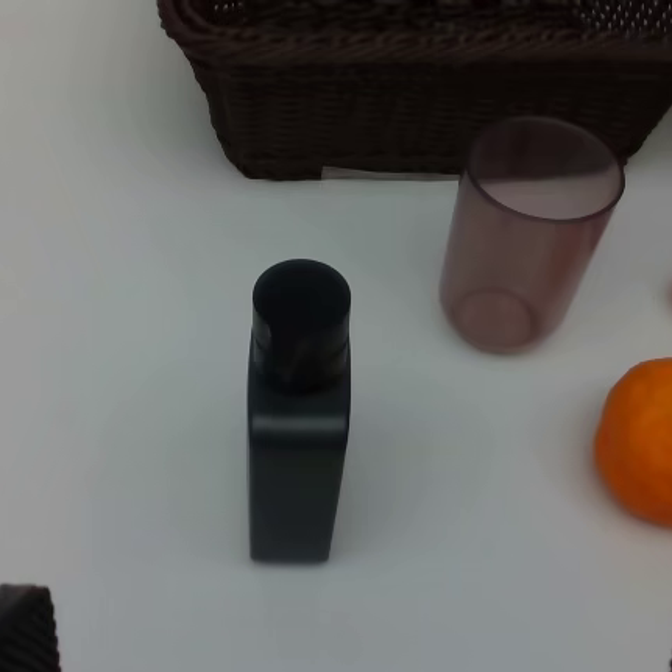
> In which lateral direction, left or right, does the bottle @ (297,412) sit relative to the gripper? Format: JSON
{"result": "left"}
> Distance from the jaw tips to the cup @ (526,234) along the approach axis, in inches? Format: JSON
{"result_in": 10.9}
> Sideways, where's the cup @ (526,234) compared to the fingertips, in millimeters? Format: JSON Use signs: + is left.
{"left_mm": -75}
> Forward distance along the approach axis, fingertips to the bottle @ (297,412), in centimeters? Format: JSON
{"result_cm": 16.7}
